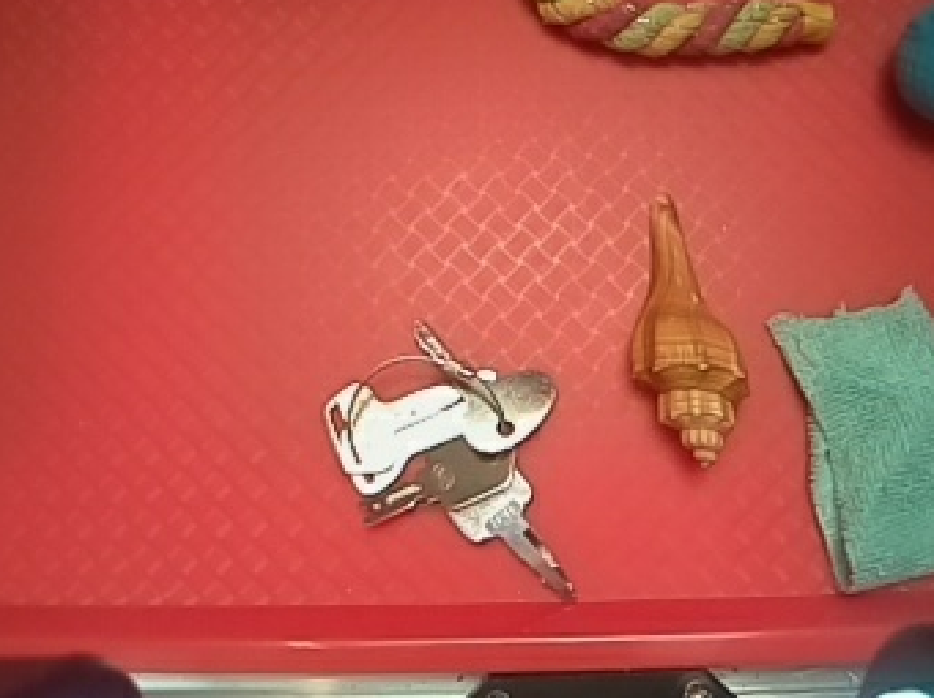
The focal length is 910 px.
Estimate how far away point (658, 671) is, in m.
0.273
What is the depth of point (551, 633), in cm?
27.8
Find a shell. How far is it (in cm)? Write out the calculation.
Position in the image: (683, 340)
Edge pixels: (631, 356), (716, 317)
Apparent span = √((716 - 631)² + (356 - 317)²) = 94 px
Actual span ≈ 2.8 cm
Depth = focal length · actual span / apparent span = 910 · 2.8 / 94 = 27.1 cm
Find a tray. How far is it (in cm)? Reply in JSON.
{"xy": [190, 127], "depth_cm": 31.0}
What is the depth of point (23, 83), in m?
0.315
